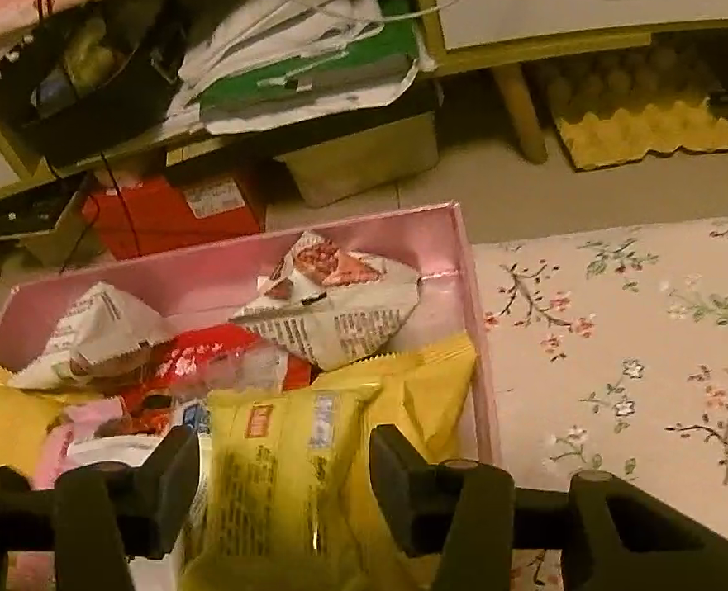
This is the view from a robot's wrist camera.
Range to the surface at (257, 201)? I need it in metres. 0.814 metres.
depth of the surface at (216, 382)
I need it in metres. 0.267 metres.
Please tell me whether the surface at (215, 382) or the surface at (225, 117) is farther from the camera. The surface at (225, 117).
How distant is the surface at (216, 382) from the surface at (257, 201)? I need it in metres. 0.577 metres.
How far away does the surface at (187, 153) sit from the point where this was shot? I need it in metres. 0.701 metres.
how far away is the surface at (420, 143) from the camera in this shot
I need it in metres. 0.791 metres.
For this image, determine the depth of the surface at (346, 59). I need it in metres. 0.591 metres.
